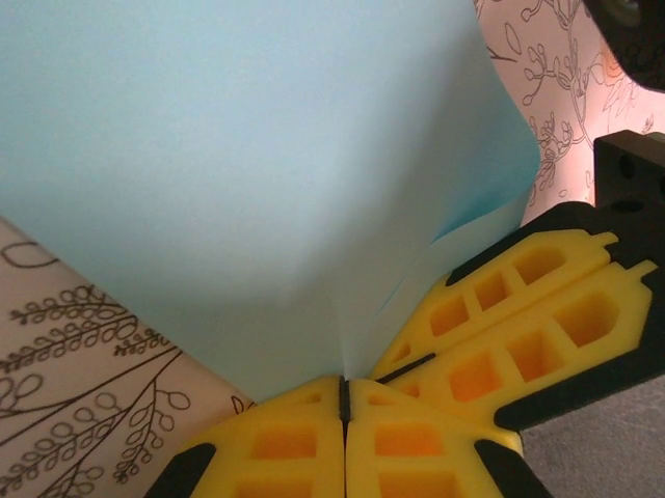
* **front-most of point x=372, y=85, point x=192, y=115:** point x=192, y=115
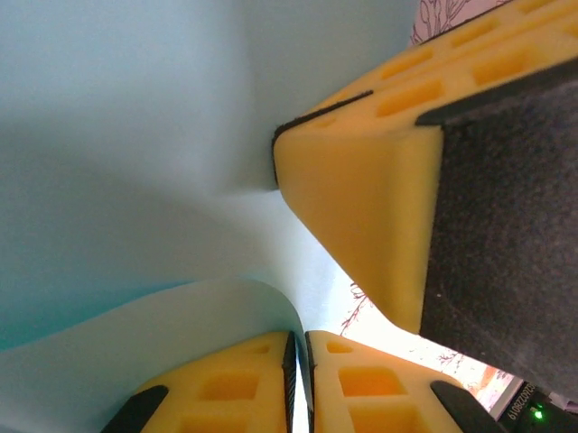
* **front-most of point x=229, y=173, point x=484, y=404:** point x=229, y=173
